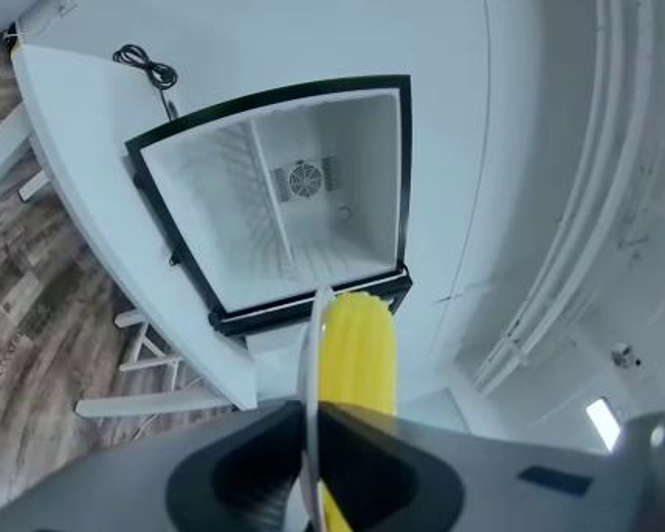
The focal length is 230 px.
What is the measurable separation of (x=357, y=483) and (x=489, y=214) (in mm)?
1820

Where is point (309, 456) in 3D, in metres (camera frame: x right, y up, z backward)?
(-0.010, -0.091, -0.090)

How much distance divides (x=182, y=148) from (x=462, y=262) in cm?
183.7

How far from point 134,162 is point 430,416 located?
314.0 cm

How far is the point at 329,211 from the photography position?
25.99 inches

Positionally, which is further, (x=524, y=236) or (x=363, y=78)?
(x=524, y=236)

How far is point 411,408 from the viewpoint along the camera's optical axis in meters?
2.438

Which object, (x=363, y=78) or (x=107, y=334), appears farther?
(x=107, y=334)

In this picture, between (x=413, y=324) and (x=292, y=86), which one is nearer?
(x=292, y=86)

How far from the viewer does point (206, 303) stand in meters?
0.491

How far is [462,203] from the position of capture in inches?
53.97

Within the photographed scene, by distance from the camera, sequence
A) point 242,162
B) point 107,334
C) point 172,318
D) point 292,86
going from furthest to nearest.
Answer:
point 107,334 > point 242,162 > point 172,318 > point 292,86

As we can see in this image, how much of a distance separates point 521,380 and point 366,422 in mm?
3453

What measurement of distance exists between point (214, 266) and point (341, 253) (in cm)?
31.7

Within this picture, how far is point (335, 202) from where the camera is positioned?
64.7cm

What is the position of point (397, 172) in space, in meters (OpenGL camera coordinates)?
(0.121, 0.173, -0.419)

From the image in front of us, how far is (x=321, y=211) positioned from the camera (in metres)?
0.654

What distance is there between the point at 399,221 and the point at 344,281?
181mm

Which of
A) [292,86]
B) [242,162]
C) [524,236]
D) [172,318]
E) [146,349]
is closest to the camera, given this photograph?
[292,86]

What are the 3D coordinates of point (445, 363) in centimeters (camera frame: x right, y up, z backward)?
(152.7, -127.1, -281.6)

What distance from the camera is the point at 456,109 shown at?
3.333 feet

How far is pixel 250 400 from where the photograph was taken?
595 mm

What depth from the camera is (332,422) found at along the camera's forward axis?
0.282 ft
